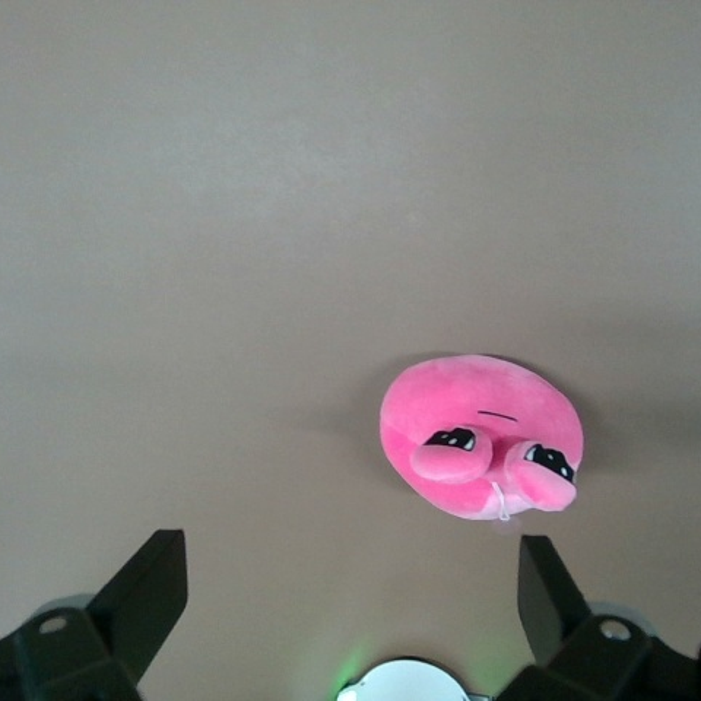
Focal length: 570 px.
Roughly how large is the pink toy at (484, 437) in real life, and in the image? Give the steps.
Physical size ≈ 18.3 cm
Edges: (381, 437), (581, 437)
Size in the image = 581 - 381 = 200 px
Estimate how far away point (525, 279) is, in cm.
55.3
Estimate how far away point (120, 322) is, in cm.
63.2
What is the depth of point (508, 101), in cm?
52.0
